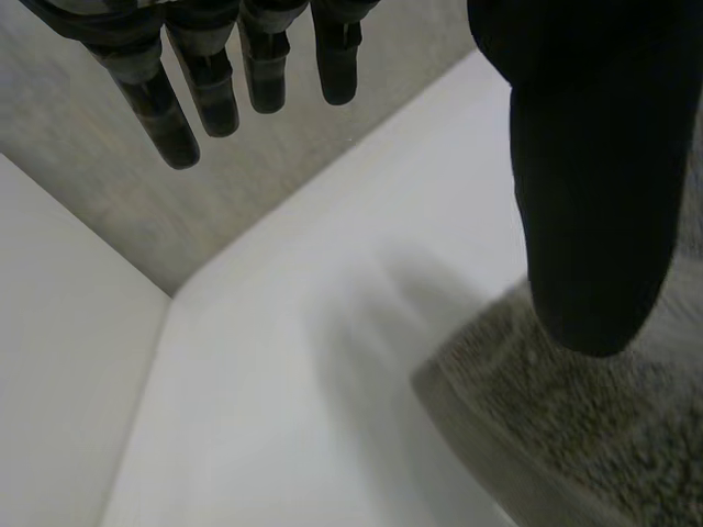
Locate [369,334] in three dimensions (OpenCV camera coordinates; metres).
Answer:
(0.010, 0.038, 0.247)

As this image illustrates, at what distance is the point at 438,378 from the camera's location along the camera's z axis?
0.197 meters

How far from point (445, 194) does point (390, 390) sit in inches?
6.14

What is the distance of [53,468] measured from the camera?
12.34 inches

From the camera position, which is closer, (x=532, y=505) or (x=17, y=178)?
(x=532, y=505)

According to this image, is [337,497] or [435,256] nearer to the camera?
[337,497]

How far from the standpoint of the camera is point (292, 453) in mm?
216

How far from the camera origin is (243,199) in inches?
24.62

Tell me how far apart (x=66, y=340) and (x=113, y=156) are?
0.265 meters

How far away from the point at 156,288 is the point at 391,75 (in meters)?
0.451

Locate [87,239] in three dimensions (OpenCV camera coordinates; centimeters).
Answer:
(-34.4, -3.5, 55.5)

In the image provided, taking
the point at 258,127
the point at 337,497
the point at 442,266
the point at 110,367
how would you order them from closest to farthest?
the point at 337,497 < the point at 442,266 < the point at 110,367 < the point at 258,127

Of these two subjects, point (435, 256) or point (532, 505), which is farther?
point (435, 256)

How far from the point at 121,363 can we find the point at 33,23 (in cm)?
39.3

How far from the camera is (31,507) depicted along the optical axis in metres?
0.285

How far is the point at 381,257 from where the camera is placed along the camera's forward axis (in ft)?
0.972

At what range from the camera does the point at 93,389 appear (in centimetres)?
39.6

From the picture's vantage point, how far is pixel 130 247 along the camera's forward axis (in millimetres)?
615

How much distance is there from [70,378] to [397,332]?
1.052ft

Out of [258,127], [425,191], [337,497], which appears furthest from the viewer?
[258,127]

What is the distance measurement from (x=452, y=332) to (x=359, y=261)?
0.370 ft

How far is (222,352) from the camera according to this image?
335mm

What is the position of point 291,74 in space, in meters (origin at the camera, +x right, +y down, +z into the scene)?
(-0.081, -0.256, 0.570)
